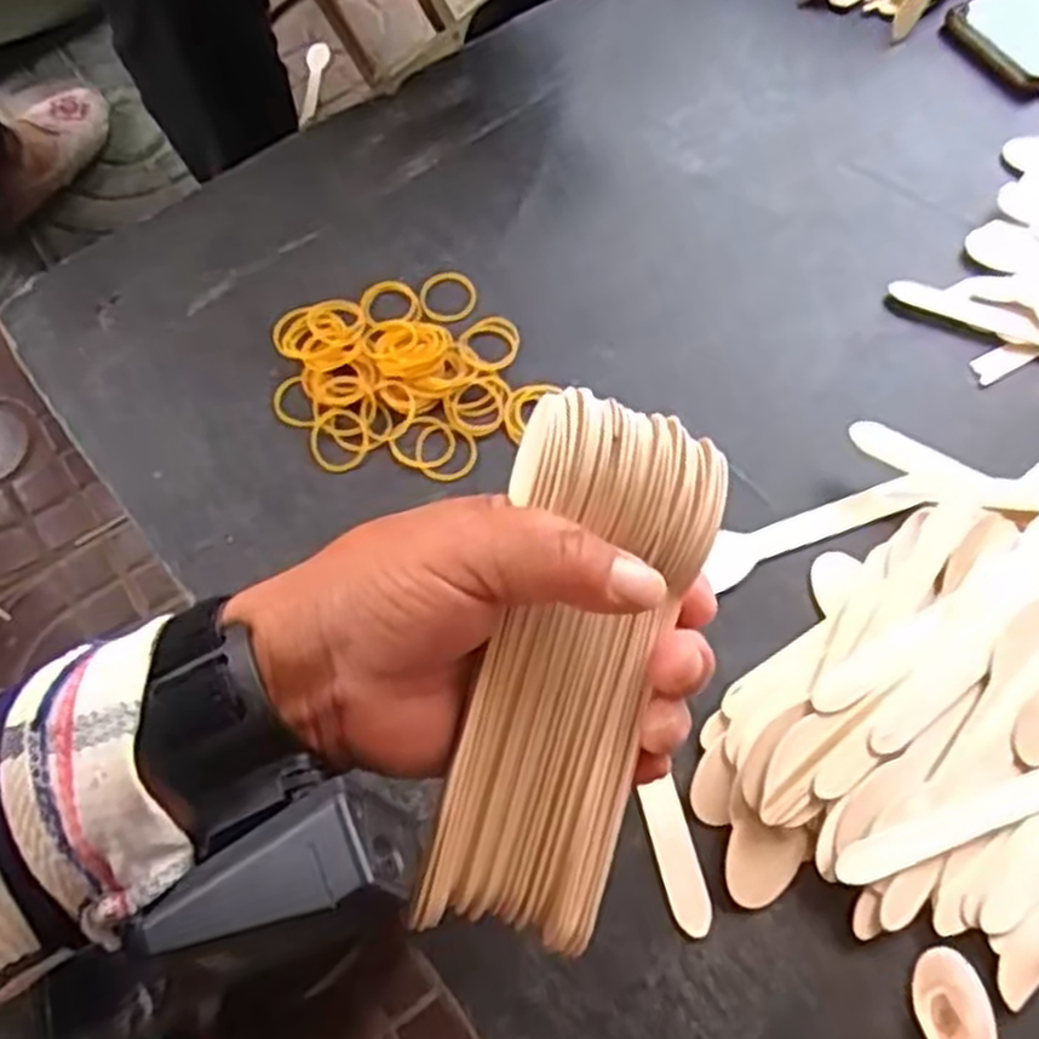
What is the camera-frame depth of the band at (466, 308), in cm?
46.8
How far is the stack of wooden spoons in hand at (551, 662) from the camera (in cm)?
26.8
